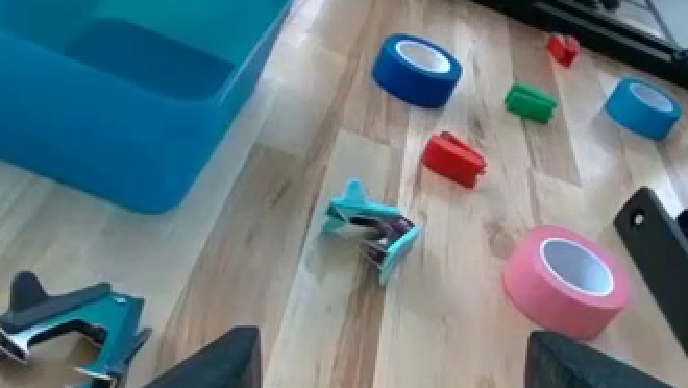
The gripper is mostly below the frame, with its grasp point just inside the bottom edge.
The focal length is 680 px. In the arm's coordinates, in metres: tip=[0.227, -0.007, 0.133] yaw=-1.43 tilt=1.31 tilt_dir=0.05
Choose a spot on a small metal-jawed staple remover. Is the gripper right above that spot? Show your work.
Small metal-jawed staple remover: at (92, 311)
Where the gripper would land: below the picture
Offset right in the picture ≈ -0.066 m
Offset up in the picture ≈ 0.107 m
Picture right, in the arm's axes = (cos(yaw), sin(yaw)) = (cos(-1.43), sin(-1.43)) = (0.140, -0.990)
Picture up, in the arm's axes = (-sin(yaw), cos(yaw)) = (0.990, 0.140)
Move = offset right × picture right + offset up × picture up = -0.066 × (0.140, -0.990) + 0.107 × (0.990, 0.140) = (0.097, 0.080) m
Target = tip + move = (0.227, -0.007) + (0.097, 0.080) = (0.324, 0.073) m
Length of the move = √(0.097² + 0.080²) = 0.126 m
Lined up (within 0.02 m)? 0.126 ≥ 0.02, so no
